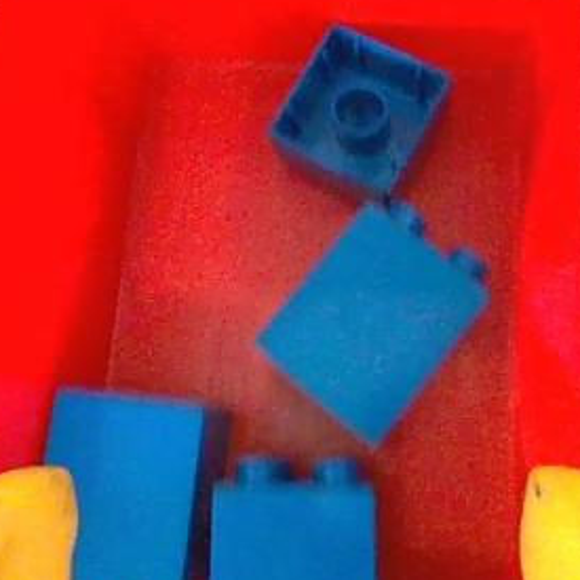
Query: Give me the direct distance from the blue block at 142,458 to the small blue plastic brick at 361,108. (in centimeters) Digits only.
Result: 9.1
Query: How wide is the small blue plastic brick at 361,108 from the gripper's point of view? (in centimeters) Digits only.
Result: 3.2
